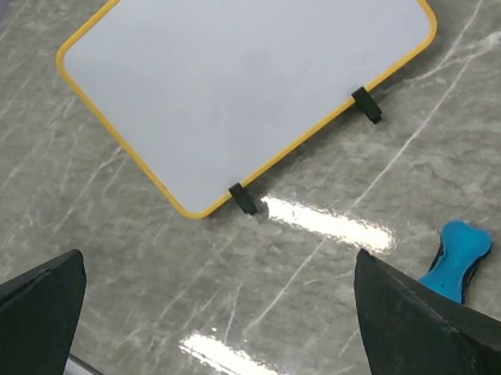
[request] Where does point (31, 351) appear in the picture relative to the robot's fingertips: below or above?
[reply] Below.
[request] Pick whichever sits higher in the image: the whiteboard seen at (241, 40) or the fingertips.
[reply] The whiteboard seen at (241, 40).
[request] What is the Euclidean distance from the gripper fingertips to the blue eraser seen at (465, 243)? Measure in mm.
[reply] 288 mm.
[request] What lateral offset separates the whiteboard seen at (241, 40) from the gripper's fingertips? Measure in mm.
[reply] Right 10 mm.
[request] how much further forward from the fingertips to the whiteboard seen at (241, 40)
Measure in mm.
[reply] 304 mm.
